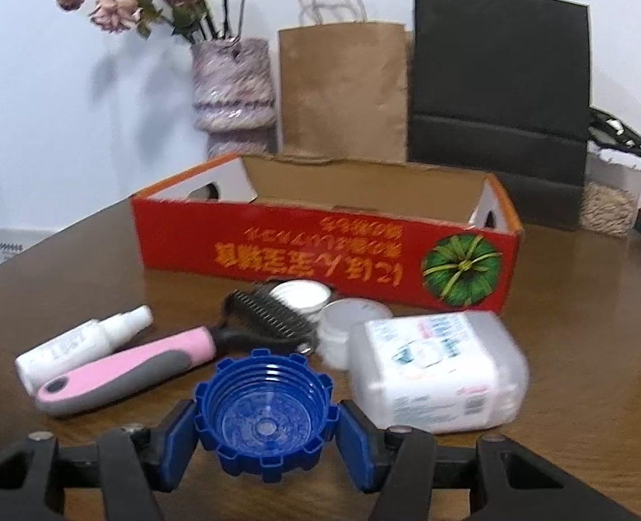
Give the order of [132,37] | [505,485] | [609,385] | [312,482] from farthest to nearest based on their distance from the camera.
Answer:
[132,37], [609,385], [312,482], [505,485]

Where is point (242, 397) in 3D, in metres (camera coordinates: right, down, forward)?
(-0.027, 0.048, 0.143)

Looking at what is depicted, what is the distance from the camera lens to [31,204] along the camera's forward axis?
966mm

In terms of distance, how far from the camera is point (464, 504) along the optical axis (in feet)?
0.527

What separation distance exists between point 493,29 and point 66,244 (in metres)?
0.614

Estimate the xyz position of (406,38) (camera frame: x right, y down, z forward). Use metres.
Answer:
(0.135, -0.333, 0.572)

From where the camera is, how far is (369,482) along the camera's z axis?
0.092 metres

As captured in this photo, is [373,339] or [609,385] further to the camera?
[609,385]

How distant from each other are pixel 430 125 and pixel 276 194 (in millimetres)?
230

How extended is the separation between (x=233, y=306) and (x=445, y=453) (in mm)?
222

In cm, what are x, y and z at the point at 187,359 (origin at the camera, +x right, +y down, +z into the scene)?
(-7.8, 5.7, 23.8)

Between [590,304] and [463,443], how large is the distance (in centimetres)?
23.6

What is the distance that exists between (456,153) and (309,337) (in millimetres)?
406

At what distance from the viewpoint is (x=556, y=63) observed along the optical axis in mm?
465

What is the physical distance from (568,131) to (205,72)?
52.3cm

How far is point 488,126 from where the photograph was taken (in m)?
0.529

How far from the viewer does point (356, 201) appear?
21.30 inches

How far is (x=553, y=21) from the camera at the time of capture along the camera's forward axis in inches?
17.56

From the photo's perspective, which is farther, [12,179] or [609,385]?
[12,179]

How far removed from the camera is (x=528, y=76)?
48.7 cm

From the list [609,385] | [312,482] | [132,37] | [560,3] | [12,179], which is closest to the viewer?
[312,482]

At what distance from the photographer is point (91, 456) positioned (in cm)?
8.1

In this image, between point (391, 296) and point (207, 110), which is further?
point (207, 110)
